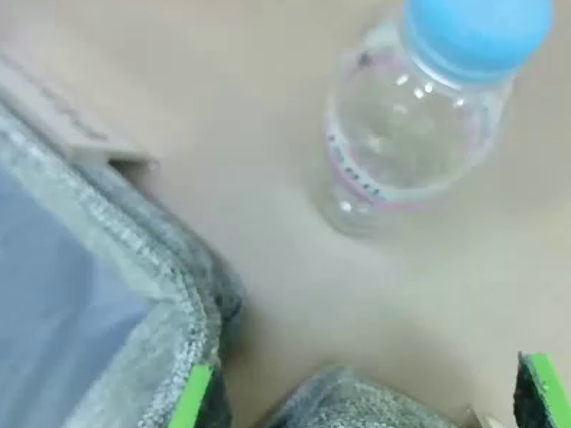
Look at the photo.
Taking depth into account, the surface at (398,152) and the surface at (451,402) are 158 mm apart.
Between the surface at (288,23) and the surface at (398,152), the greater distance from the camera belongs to the surface at (288,23).
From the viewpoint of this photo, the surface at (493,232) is 259 mm away.
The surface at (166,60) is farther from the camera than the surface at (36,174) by 114 mm.
